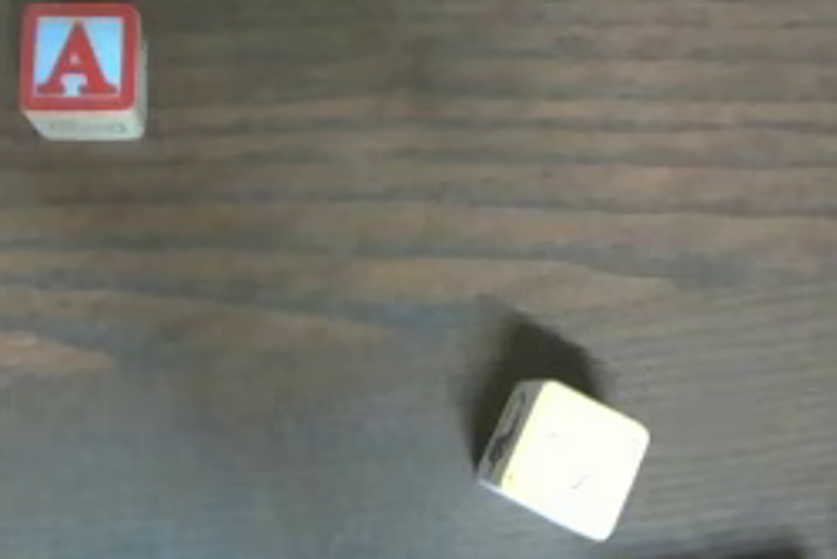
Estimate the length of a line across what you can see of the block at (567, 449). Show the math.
Real size: about 3.1 cm
Opposite edges: (538, 515), (591, 399)
Size in the image = sqrt((591 - 538)^2 + (515 - 399)^2) = 128 px
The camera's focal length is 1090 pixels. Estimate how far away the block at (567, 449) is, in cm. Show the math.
Depth = focal length * real size / size in the image = 1090 * 3.1 / 128 = 26.4 cm
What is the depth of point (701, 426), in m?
0.31
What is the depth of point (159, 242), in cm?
30.6
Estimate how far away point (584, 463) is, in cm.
27.2
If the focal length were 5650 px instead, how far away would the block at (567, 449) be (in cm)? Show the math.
Depth = focal length * real size / size in the image = 5650 * 3.1 / 128 = 136.8 cm
